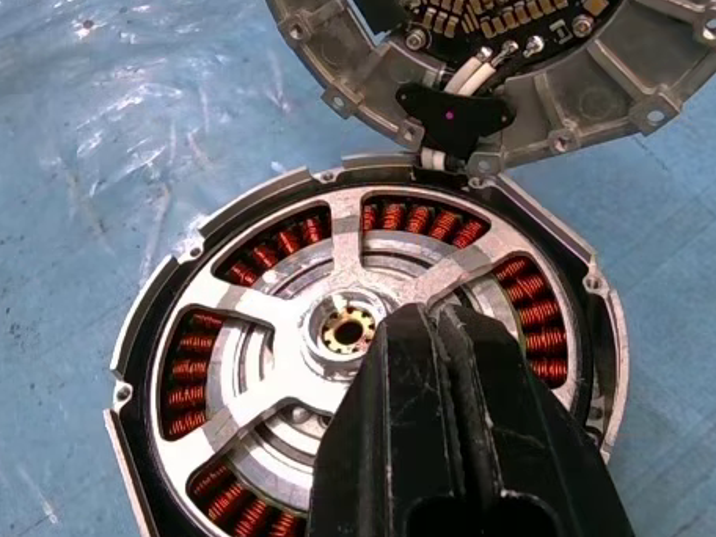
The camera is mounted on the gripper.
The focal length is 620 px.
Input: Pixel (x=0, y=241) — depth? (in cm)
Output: Looks like 20.8 cm.
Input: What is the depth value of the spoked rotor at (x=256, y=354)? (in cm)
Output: That's 12.1 cm.
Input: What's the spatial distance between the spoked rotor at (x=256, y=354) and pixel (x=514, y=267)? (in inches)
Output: Roughly 2.1 in.
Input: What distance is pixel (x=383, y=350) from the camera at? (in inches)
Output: It's roughly 3.2 in from the lens.
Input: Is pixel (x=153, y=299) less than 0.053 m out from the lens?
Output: no
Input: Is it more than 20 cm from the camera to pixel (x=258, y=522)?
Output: no
